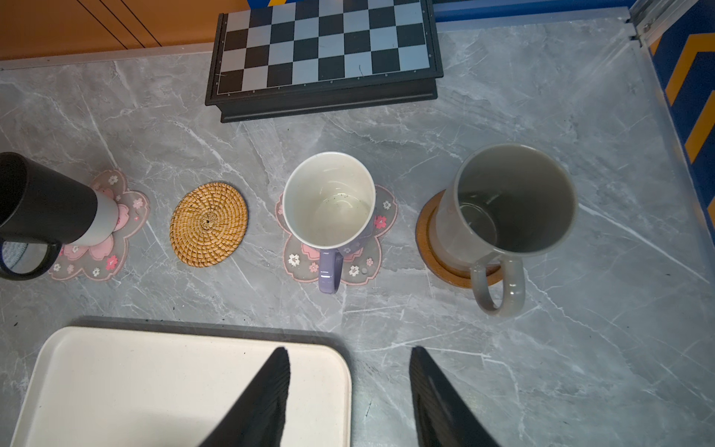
Which is further into the scene, the straw coaster at (209, 219) or the wooden coaster at (455, 276)? Reply in plain English.
The straw coaster is deeper.
Find the depth of the pink flower coaster at (98, 261). [meters] Reply in plain English.
It's about 0.339 meters away.
Do you know how wide the straw coaster at (209, 219) is, in meters? Reply in plain English.
It's about 0.107 meters across.
If I drew a straight line from the lavender cup at (329, 194) to the wooden coaster at (455, 276), how long would it be, in meters? Reply in plain English.
My estimate is 0.166 meters.
What's the as-the-crow-flies distance from the pink flower coaster at (98, 261) to the straw coaster at (209, 219), in meters? Reply in plain English.
Around 0.165 meters.
